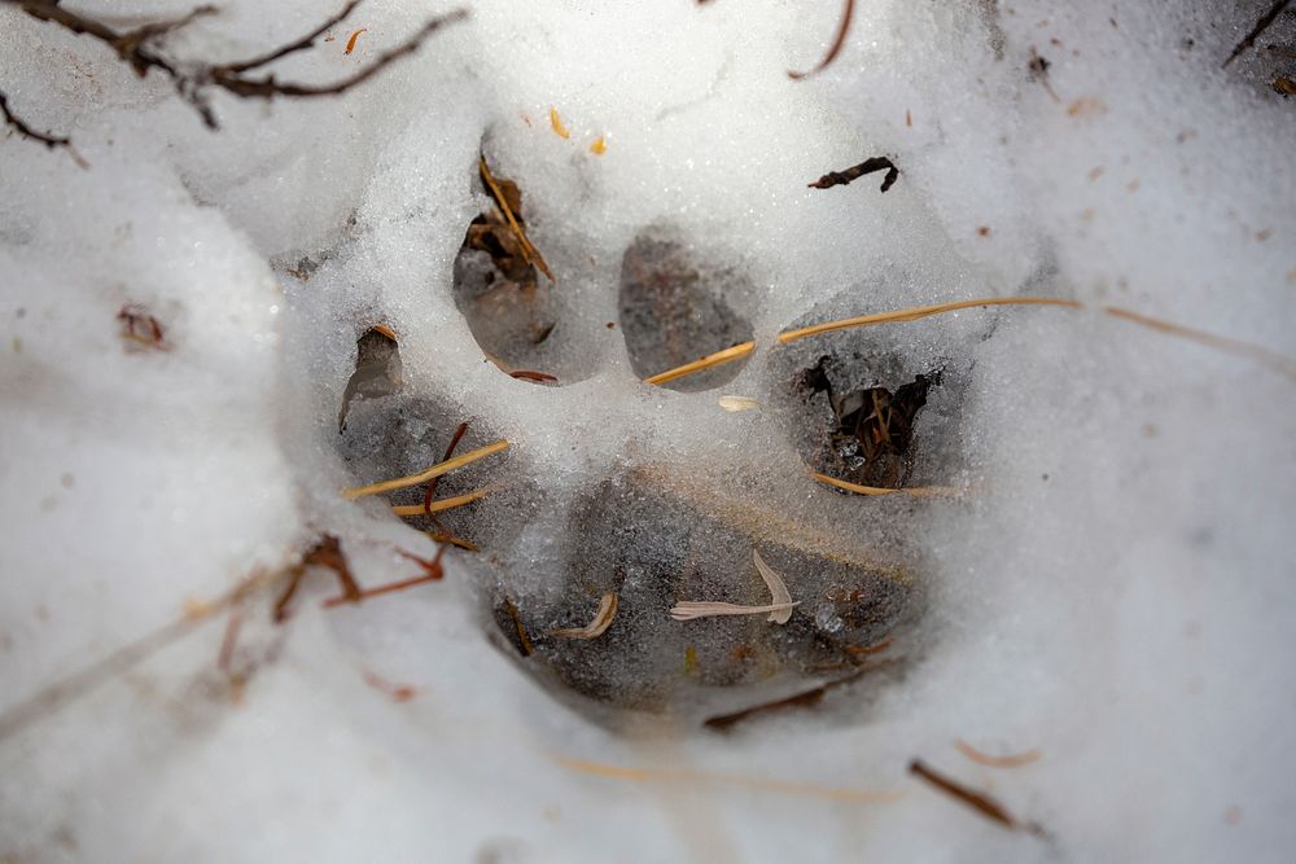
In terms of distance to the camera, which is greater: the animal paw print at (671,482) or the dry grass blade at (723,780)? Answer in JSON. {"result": "animal paw print"}
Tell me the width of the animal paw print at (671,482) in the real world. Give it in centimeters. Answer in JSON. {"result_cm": 8.6}
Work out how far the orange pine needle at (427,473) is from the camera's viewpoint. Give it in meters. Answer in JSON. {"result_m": 0.188}
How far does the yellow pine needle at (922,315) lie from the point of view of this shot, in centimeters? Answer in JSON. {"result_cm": 18.9}
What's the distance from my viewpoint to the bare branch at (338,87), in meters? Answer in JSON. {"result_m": 0.170}
